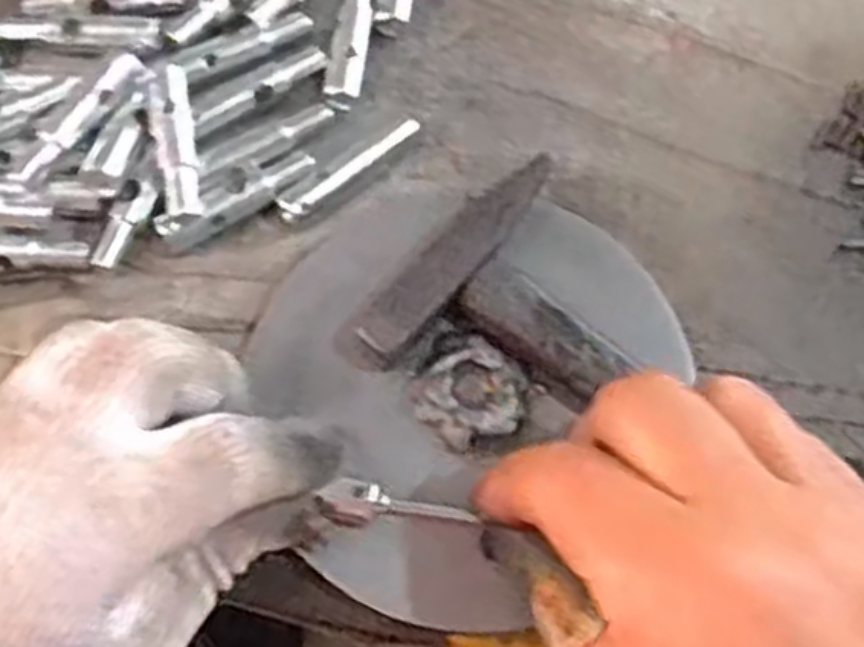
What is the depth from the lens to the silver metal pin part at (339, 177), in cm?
33.8
